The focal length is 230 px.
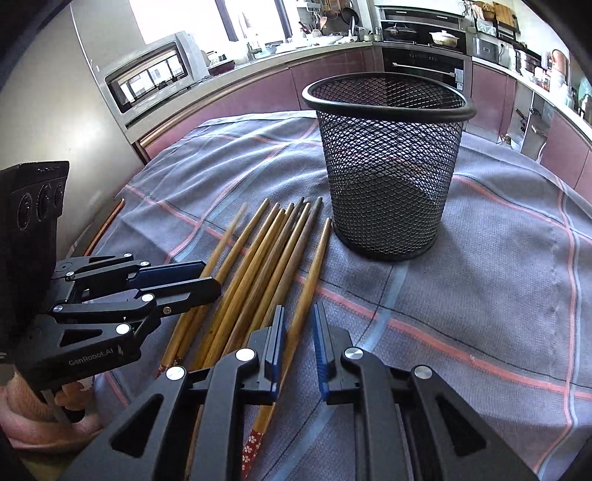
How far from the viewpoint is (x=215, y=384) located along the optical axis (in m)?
0.060

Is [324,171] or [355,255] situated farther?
[324,171]

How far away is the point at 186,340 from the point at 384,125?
0.523 ft

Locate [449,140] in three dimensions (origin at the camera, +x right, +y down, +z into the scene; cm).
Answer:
(6.8, -5.1, 7.5)

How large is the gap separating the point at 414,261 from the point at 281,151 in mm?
187

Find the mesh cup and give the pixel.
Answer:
[389,167]

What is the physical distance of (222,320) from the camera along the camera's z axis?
0.434ft

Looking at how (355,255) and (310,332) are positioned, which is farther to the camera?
(355,255)

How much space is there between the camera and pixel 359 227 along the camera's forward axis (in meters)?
0.132

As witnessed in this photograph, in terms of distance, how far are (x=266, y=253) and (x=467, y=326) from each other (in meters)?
0.140

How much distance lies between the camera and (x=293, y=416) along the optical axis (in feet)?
0.316

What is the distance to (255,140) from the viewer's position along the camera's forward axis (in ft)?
0.896

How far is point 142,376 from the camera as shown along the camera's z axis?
4.76 inches

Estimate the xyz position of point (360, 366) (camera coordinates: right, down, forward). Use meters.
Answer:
(0.022, 0.038, 0.069)

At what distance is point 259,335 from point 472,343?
115 mm

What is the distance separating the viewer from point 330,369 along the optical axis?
0.073 metres

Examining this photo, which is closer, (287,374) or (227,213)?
(287,374)

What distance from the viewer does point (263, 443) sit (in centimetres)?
8.9
